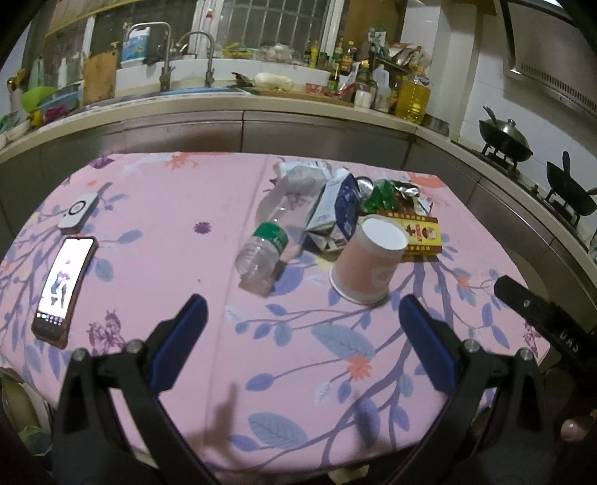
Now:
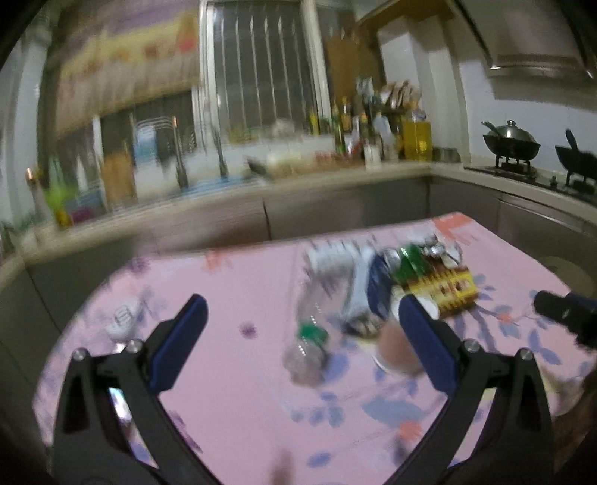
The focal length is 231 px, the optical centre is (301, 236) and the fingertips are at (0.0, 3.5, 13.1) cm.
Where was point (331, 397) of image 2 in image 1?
[280, 311]
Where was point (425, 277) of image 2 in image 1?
[395, 213]
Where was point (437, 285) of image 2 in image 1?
[405, 224]
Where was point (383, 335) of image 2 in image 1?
[343, 254]
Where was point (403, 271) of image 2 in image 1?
[373, 202]
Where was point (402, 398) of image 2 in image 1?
[354, 328]
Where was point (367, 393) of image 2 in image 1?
[318, 314]
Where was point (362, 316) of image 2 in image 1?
[325, 228]
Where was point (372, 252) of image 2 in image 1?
[347, 172]
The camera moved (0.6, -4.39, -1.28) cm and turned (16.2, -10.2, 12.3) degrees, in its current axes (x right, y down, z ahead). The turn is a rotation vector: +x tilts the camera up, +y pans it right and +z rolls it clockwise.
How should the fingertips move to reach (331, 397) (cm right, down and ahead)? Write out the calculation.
In image 1: (280, 311)
Lens distortion: too large to triangulate
Depth by eye ≈ 21.0 cm
Right of the camera ≈ 3.3 cm
Down from the camera ≈ 18.0 cm
From the fingertips = (right, down, depth) − fingertips = (3.3, 18.0, 21.0) − (0.0, 3.5, 13.1) = (3.3, 14.5, 7.9) cm
Would closing now pinch that exact spot? no
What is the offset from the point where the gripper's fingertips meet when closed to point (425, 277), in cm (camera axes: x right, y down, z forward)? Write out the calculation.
In image 1: (395, 213)
Lens distortion: too large to triangulate
Depth by eye ≈ 29.9 cm
Right of the camera ≈ 18.1 cm
Down from the camera ≈ 6.0 cm
From the fingertips = (right, down, depth) − fingertips = (18.1, 6.0, 29.9) − (0.0, 3.5, 13.1) = (18.1, 2.5, 16.8) cm
Would closing now pinch that exact spot? no
